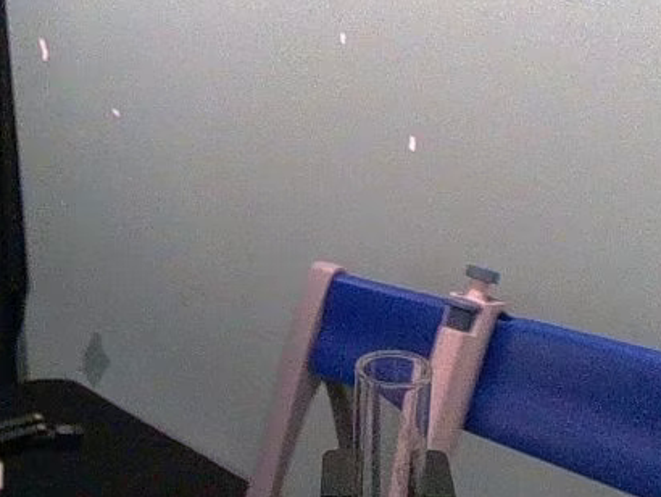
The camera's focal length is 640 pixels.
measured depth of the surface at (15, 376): 101 cm.
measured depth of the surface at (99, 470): 67 cm.
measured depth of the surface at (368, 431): 14 cm.
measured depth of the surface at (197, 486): 65 cm.
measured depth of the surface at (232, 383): 69 cm.
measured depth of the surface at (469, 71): 47 cm.
